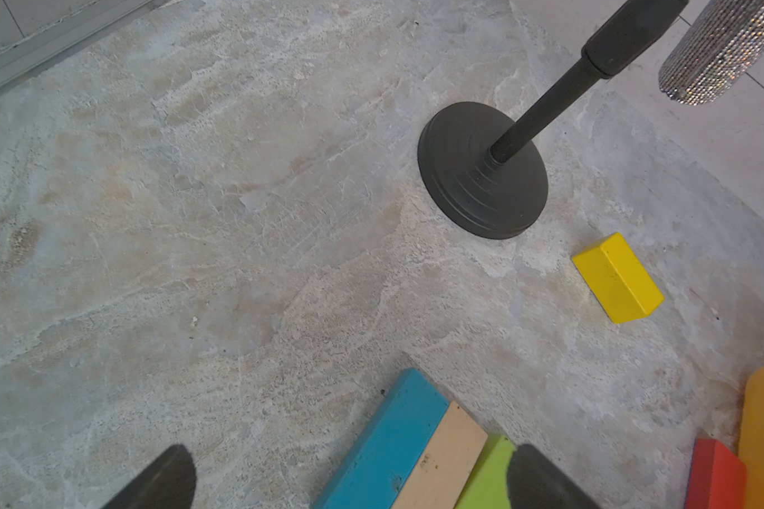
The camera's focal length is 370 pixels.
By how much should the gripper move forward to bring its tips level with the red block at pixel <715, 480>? 95 mm
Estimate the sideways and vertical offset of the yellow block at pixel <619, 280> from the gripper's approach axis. right 193 mm and down 58 mm
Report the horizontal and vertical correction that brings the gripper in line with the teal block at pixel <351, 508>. left 1 mm and down 100 mm
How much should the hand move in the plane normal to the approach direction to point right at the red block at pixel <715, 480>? right 245 mm and down 160 mm
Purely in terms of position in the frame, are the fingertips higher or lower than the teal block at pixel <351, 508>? higher
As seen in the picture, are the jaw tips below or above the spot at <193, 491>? above
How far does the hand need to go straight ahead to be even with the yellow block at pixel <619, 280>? 169 mm
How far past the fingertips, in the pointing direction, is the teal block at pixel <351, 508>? 44 mm
